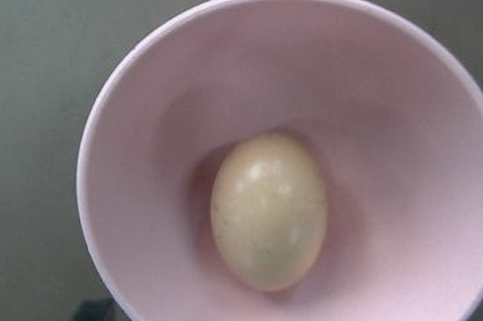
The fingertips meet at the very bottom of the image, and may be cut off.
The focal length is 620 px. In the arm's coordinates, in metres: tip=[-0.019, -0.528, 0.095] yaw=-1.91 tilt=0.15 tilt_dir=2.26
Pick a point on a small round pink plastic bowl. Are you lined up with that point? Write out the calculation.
Small round pink plastic bowl: at (323, 68)
Spot straight below the gripper: (299, 220)
Offset right in the picture ≈ 0.008 m
Offset up in the picture ≈ 0.049 m
Picture right, in the arm's axes = (cos(yaw), sin(yaw)) = (cos(-1.91), sin(-1.91)) = (-0.333, -0.943)
Picture up, in the arm's axes = (-sin(yaw), cos(yaw)) = (0.943, -0.333)
Move = offset right * picture right + offset up * picture up = 0.008 * (-0.333, -0.943) + 0.049 * (0.943, -0.333) = (0.044, -0.024) m
Goal = tip + move = (-0.019, -0.528) + (0.044, -0.024) = (0.025, -0.552) m
Distance to move = sqrt(0.044^2 + (-0.024)^2) = 0.050 m
Lined up (within 0.02 m)? 0.050 >= 0.02, so no
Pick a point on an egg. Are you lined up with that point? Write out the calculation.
Egg: at (270, 199)
Spot straight below the gripper: (299, 220)
Offset right in the picture ≈ -0.010 m
Offset up in the picture ≈ 0.007 m
Picture right, in the arm's axes = (cos(yaw), sin(yaw)) = (cos(-1.91), sin(-1.91)) = (-0.333, -0.943)
Picture up, in the arm's axes = (-sin(yaw), cos(yaw)) = (0.943, -0.333)
Move = offset right * picture right + offset up * picture up = -0.010 * (-0.333, -0.943) + 0.007 * (0.943, -0.333) = (0.010, 0.007) m
Goal = tip + move = (-0.019, -0.528) + (0.010, 0.007) = (-0.009, -0.521) m
Distance to move = sqrt(0.010^2 + 0.007^2) = 0.012 m
Lined up (within 0.02 m)? 0.012 < 0.02, so yes
